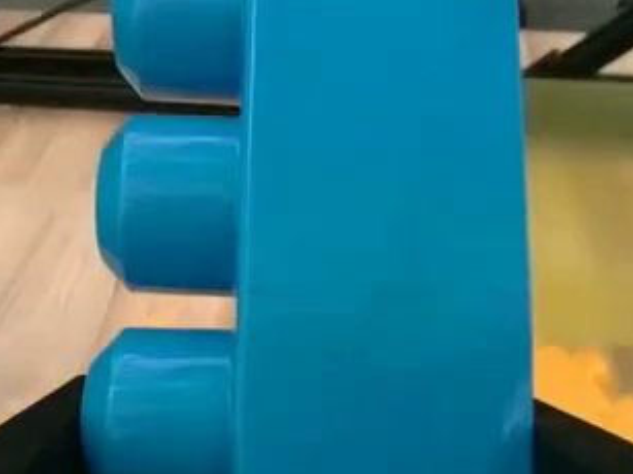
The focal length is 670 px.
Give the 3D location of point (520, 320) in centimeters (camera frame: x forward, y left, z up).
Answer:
(8.9, -2.6, -1.1)

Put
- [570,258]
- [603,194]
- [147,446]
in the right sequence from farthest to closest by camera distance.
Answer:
1. [603,194]
2. [570,258]
3. [147,446]

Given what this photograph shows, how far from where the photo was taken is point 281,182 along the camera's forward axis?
0.088 meters

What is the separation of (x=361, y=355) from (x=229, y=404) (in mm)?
18

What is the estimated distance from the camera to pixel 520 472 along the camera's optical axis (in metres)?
0.085

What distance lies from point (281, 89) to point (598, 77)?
511 mm

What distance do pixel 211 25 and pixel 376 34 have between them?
23mm

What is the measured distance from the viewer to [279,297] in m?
0.085

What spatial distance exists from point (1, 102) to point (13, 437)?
58.4 cm

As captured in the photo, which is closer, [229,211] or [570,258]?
[229,211]

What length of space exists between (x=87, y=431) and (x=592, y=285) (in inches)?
13.05

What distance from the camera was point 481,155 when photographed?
0.304 feet

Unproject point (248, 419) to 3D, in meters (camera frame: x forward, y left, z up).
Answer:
(0.081, 0.008, -0.023)

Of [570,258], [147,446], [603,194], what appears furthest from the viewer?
[603,194]

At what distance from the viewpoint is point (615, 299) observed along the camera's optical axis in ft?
1.225

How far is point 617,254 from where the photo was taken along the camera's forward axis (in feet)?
1.518

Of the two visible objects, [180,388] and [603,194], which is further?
[603,194]

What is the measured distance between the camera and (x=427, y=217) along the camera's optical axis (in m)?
0.090

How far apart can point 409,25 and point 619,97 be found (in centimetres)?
45.9

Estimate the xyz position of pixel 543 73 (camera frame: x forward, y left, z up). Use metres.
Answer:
(0.530, -0.164, 0.119)

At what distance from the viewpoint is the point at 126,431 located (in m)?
0.080

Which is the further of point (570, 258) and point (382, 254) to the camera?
point (570, 258)

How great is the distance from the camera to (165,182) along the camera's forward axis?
0.089 m
